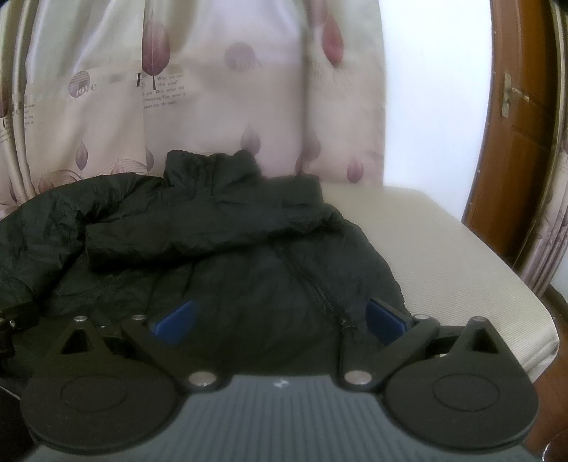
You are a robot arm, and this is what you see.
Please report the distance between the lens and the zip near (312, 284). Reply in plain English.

In this image, the depth of the zip near (312, 284) is roughly 31.9 centimetres.

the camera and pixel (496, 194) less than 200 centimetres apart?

Yep

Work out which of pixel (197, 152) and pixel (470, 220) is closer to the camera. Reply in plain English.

Looking at pixel (197, 152) and pixel (470, 220), the camera sits closer to pixel (197, 152).

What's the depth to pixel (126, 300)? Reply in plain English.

In this image, the depth of pixel (126, 300) is roughly 27.0 centimetres.

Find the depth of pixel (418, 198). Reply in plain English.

Relative to the camera, pixel (418, 198) sits at a depth of 68.1 centimetres.

